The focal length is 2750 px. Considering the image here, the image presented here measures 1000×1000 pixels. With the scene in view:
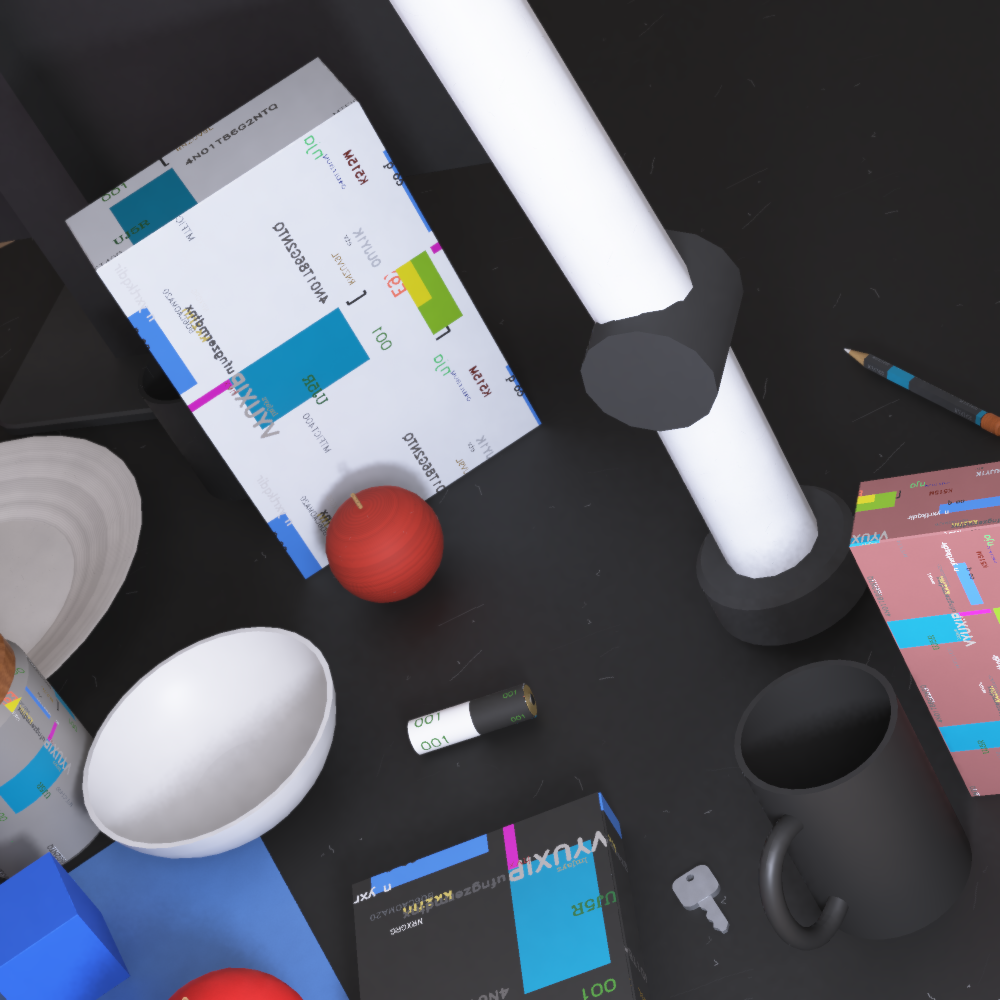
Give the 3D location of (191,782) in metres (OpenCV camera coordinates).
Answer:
(-0.165, 0.151, 1.470)

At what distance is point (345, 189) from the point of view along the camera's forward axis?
4.733 ft

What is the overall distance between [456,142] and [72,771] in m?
0.428

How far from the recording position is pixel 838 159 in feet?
5.335

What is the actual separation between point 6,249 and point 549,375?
1.769 feet

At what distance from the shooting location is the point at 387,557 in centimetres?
147.2

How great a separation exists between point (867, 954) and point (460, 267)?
0.635 metres

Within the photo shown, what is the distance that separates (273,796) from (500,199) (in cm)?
51.6

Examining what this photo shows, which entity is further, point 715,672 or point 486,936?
point 715,672

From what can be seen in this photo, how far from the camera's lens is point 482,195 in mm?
1757

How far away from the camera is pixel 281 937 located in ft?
4.487

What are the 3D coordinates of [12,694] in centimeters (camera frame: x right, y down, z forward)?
(-25.2, 10.1, 142.1)

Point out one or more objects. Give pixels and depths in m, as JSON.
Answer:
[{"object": "box", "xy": [305, 310], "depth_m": 1.470}, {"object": "key", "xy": [701, 894], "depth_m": 1.271}]

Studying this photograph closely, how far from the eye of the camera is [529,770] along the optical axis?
137.9cm

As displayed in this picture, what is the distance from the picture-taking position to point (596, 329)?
125.7cm

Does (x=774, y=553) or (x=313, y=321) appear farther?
(x=313, y=321)

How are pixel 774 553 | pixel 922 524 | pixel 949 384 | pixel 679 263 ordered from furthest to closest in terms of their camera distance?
pixel 949 384, pixel 774 553, pixel 679 263, pixel 922 524

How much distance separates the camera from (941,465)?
1408 mm
